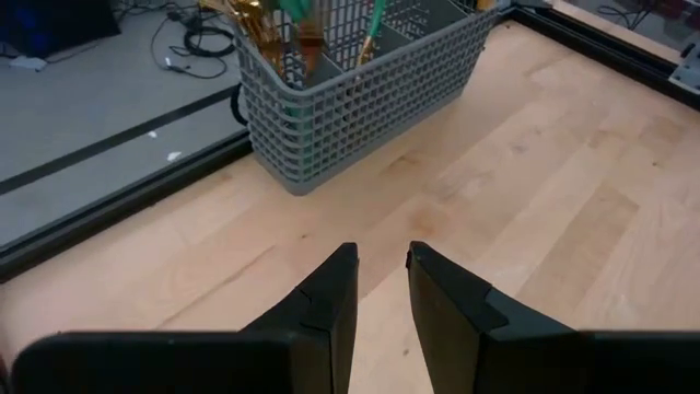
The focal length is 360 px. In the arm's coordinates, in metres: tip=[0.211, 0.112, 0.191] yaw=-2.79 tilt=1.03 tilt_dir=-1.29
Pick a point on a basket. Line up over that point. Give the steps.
Basket: pixel (361, 104)
Where the gripper would land: (336, 392)
Offset right in the picture ≈ 0.010 m
Offset up in the picture ≈ 0.223 m
Picture right, in the arm's axes = (cos(yaw), sin(yaw)) = (cos(-2.79), sin(-2.79)) = (-0.939, -0.344)
Picture up, in the arm's axes = (-sin(yaw), cos(yaw)) = (0.344, -0.939)
Move = offset right · picture right + offset up · picture up = 0.010 · (-0.939, -0.344) + 0.223 · (0.344, -0.939) = (0.067, -0.213) m
New position = tip + move = (0.211, 0.112) + (0.067, -0.213) = (0.278, -0.101) m
Length of the move = √(0.067² + (-0.213)²) = 0.223 m
Lined up already (within 0.02 m)? 0.223 ≥ 0.02, so no
